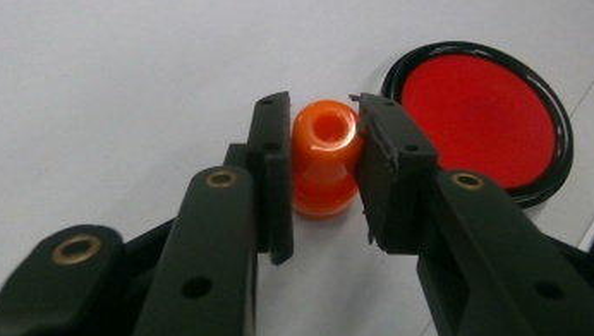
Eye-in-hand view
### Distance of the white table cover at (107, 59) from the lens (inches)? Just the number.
5.4

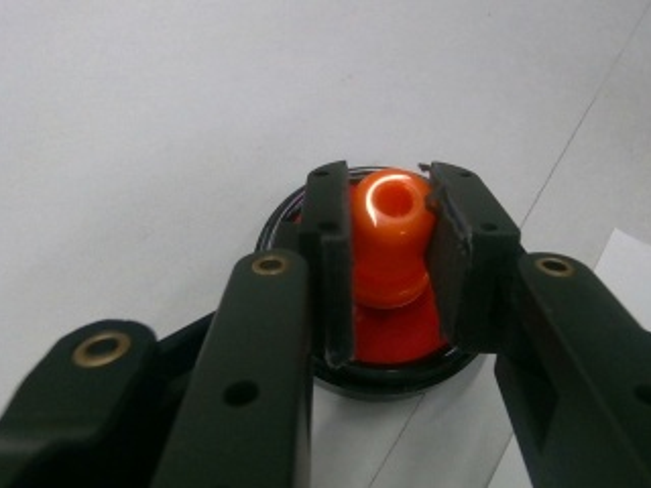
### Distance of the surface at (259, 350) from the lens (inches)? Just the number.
2.2

